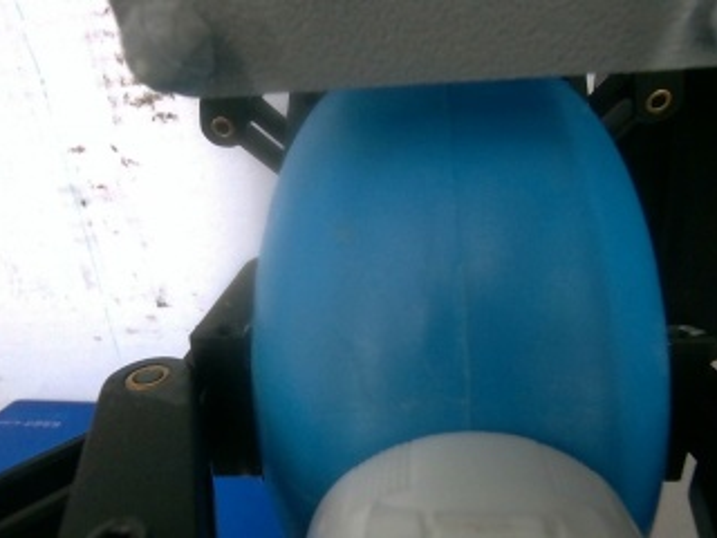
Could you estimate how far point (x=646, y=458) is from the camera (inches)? 2.6 in
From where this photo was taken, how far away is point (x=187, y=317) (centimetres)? 32.0 cm
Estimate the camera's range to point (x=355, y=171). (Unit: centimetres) 7.0 cm
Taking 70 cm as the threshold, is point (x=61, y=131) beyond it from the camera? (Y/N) N
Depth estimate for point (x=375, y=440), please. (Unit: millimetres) 64 mm
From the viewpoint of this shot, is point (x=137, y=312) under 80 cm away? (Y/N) Y
